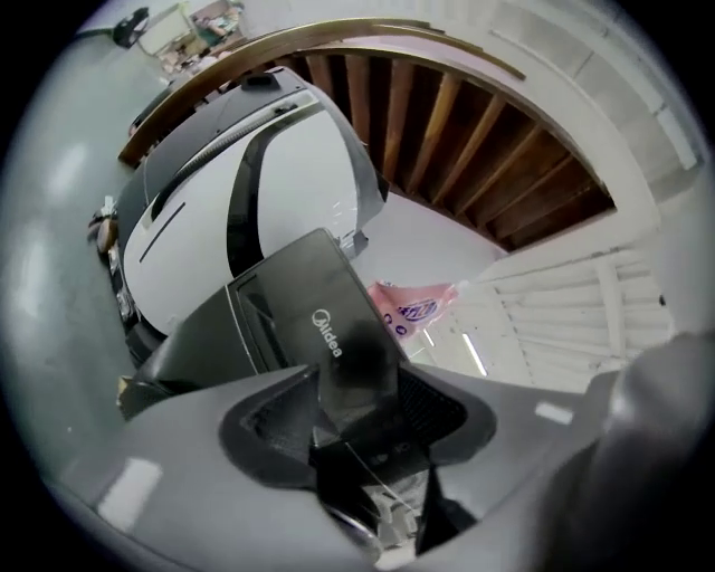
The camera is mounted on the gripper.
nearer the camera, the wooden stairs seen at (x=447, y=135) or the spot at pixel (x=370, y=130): wooden stairs seen at (x=447, y=135)
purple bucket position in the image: not in the image
